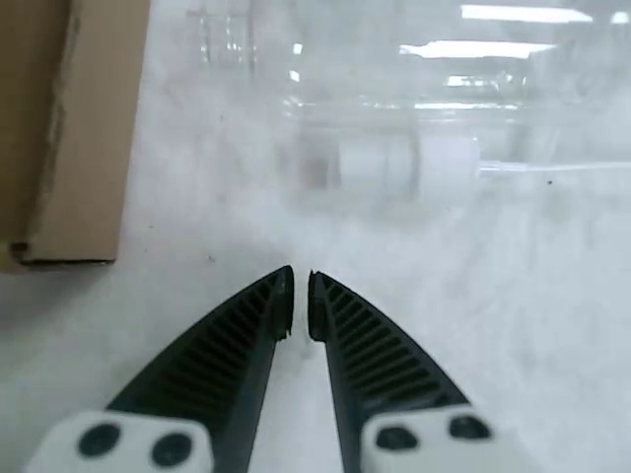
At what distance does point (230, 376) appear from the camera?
0.300ft

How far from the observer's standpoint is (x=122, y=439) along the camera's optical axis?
72 mm

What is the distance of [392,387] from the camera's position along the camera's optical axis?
0.292 feet

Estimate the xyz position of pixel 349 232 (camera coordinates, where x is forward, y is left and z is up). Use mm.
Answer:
(145, -8, 2)

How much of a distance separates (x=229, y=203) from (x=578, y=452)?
14.0 centimetres

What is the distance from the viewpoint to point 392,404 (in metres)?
0.085

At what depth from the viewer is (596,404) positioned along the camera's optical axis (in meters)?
0.148

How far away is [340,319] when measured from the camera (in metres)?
0.111

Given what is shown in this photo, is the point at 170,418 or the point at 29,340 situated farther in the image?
the point at 29,340

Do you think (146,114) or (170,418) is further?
(146,114)

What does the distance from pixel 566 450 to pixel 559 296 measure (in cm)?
5.1

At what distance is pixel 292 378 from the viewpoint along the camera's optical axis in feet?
0.454

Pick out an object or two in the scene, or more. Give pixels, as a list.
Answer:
- box [69,129]

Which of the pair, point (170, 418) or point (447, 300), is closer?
point (170, 418)

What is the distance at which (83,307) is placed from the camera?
13.5 cm

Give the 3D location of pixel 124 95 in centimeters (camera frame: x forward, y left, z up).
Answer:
(12.7, 5.7, 4.0)

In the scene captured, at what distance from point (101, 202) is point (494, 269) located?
0.398 ft

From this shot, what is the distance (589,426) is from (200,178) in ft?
0.495
